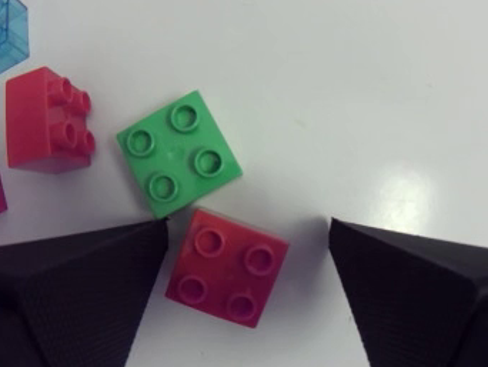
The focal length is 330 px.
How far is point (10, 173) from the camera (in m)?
0.115
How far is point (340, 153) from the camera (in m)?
0.122
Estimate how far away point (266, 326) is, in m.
0.110
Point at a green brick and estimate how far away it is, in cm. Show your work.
Pixel: (181, 160)
Opposite edges: (135, 177), (220, 131)
Size in pixels = sqrt((220 - 135)^2 + (177 - 131)^2) = 97 px
True size ≈ 3.1 cm
Distance = focal length * true size / size in pixels = 330 * 3.1 / 97 = 10.5 cm
